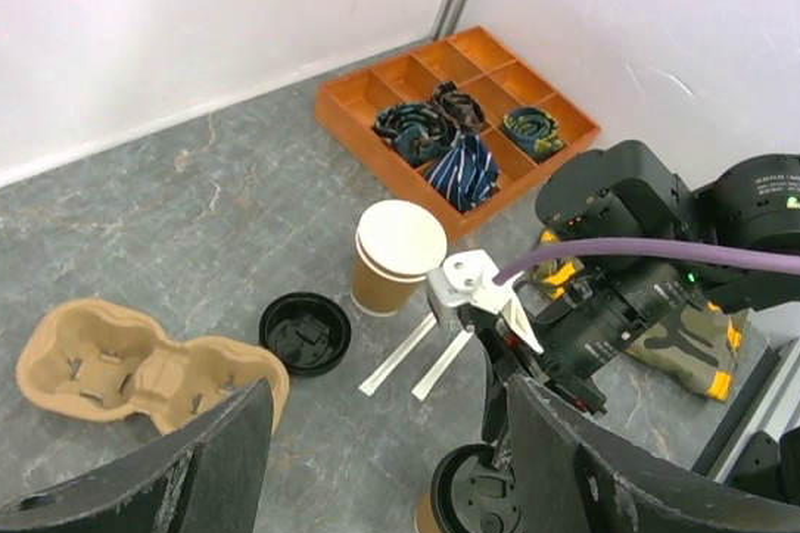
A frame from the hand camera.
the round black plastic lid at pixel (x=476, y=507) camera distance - 44.2 cm.
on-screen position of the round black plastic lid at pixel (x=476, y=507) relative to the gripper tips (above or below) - Below.
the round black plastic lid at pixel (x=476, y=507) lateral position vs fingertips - 6.5 cm to the right.
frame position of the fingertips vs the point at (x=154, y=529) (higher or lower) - Higher.
